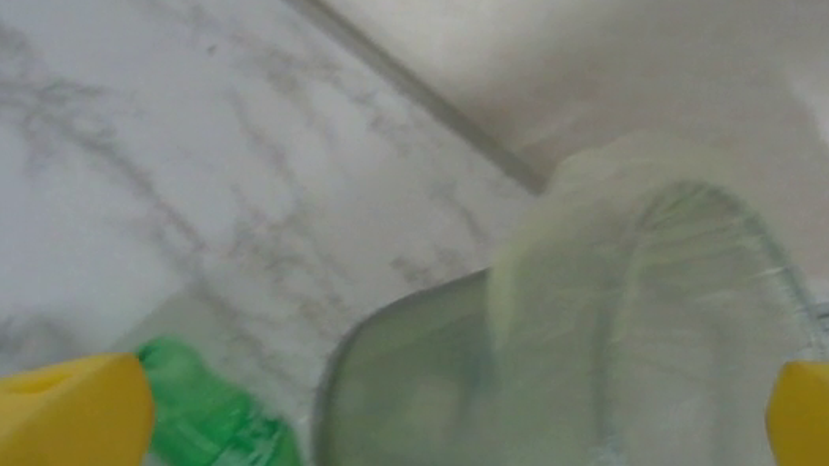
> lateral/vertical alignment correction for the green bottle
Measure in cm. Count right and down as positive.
[-13.5, 22.4]
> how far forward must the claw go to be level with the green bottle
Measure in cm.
17.1
